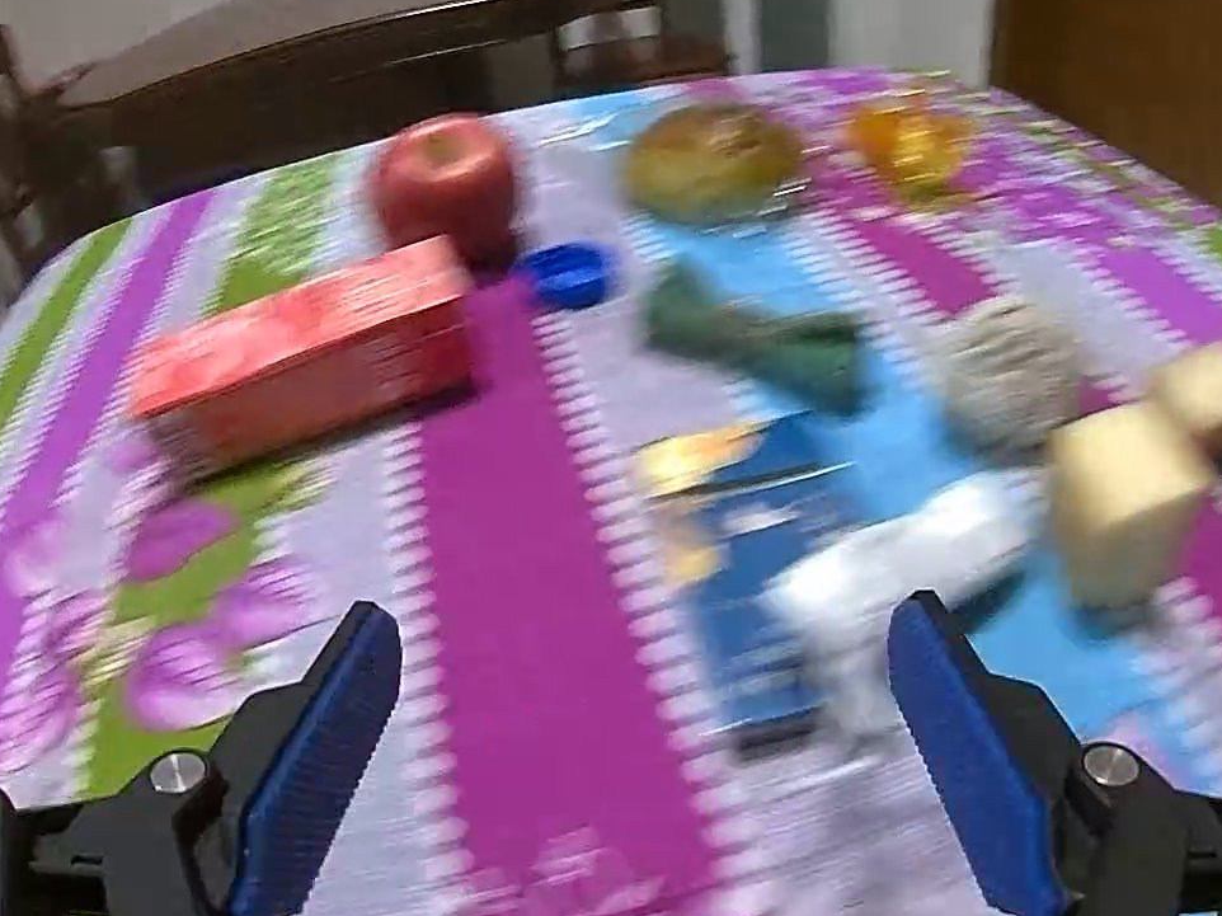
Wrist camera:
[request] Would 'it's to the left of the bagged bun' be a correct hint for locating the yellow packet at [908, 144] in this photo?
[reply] No.
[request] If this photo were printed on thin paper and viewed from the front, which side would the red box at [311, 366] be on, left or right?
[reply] Left.
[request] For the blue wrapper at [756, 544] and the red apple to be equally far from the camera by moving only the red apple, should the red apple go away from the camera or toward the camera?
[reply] Toward the camera.
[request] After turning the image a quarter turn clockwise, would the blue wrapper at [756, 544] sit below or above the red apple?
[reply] Below.
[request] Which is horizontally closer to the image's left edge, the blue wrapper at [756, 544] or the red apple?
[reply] The red apple.
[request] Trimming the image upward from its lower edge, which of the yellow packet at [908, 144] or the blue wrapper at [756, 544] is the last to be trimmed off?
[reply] The yellow packet.
